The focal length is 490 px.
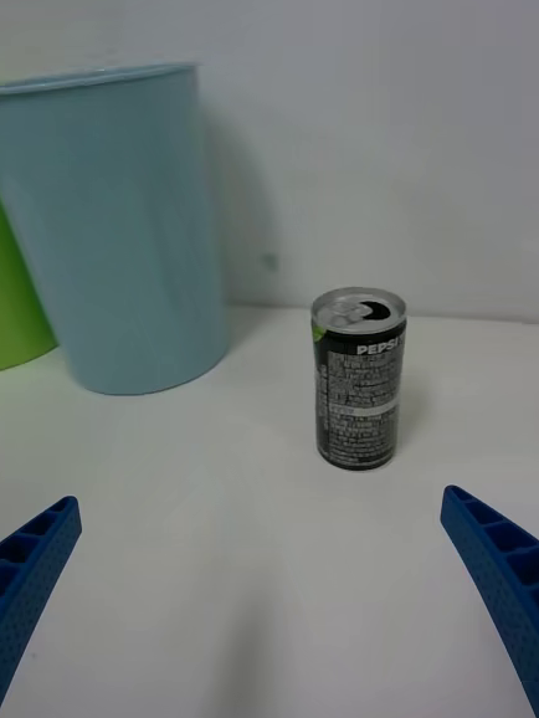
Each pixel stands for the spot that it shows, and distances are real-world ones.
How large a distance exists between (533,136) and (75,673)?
1.452 ft

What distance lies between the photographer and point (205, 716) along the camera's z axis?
0.197 m

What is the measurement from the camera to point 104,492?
12.14 inches

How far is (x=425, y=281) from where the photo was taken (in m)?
0.446

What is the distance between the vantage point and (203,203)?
14.02 inches

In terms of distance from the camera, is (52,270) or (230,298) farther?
(230,298)

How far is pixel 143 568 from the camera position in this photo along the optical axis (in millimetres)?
260

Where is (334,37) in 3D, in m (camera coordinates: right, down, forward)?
(0.048, -0.238, 0.364)

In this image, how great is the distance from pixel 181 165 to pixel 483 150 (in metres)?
0.229

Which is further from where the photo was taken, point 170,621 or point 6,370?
point 6,370

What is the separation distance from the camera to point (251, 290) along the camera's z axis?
1.642 feet

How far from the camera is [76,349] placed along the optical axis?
0.380 meters

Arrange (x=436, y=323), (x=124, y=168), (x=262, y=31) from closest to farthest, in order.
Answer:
(x=124, y=168) < (x=262, y=31) < (x=436, y=323)

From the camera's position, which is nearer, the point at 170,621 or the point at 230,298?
the point at 170,621

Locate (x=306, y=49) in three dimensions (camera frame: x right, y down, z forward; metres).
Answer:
(0.028, -0.236, 0.372)

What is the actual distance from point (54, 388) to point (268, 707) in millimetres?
309

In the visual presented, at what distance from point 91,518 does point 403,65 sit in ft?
1.252

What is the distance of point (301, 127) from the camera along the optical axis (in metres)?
0.403

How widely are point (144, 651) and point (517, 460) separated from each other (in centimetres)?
23.7

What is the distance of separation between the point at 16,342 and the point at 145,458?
0.198 metres

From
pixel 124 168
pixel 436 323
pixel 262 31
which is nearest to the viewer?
pixel 124 168

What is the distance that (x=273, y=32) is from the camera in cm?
37.3

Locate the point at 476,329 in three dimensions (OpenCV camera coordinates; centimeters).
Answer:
(18.4, -2.6, 43.8)
